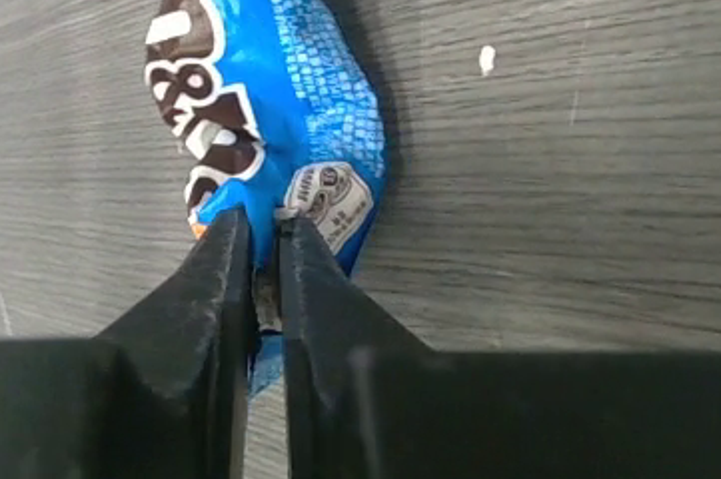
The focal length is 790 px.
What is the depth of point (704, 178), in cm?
12.4
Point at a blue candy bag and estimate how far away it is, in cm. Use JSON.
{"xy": [254, 80], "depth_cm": 15.9}
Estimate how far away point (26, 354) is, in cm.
3.6
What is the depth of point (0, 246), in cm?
35.8
